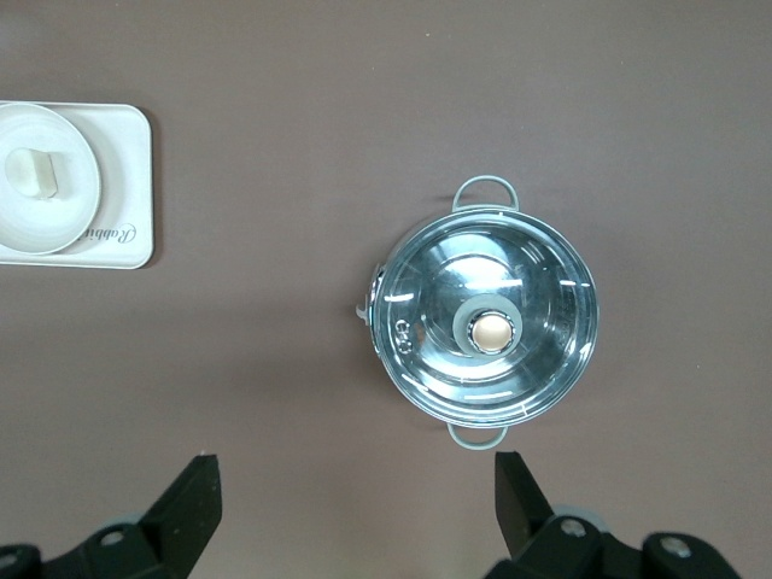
Looking at the image, how far left or right of the fingertips is the pot at [478, 313], in inches? Just the number. Positive means right.
=> 4.0
how far in front of the tool tip is the pot at [478, 313], along the approach
Report lengths in inches. Just the number.
=> 12.0
